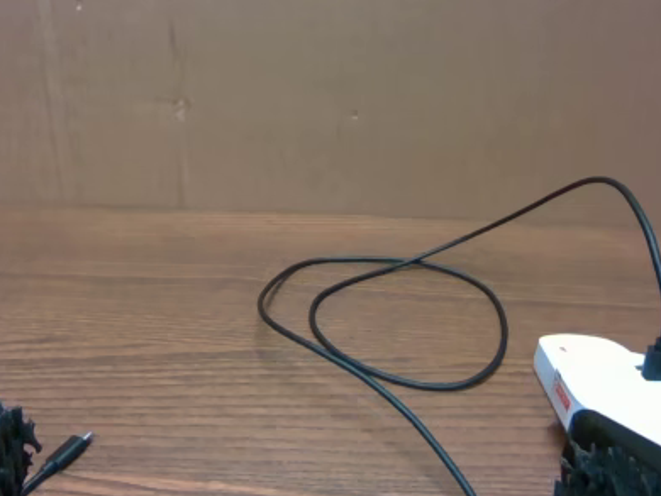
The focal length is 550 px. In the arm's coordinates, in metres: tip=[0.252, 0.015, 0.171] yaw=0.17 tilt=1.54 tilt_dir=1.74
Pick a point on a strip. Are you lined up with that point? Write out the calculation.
Strip: at (617, 385)
Spot straight below the gripper: below the picture
Error right in the picture ≈ 0.176 m
Error up in the picture ≈ 0.163 m
Picture right, in the arm's axes = (cos(yaw), sin(yaw)) = (cos(0.17), sin(0.17)) = (0.986, 0.169)
Picture up, in the arm's axes = (-sin(yaw), cos(yaw)) = (-0.169, 0.986)
Move = error right × picture right + error up × picture up = 0.176 × (0.986, 0.169) + 0.163 × (-0.169, 0.986) = (0.146, 0.190) m
Goal = tip + move = (0.252, 0.015) + (0.146, 0.190) = (0.398, 0.205) m
Distance to move = √(0.146² + 0.190²) = 0.240 m
Lined up (within 0.02 m)? 0.240 ≥ 0.02, so no
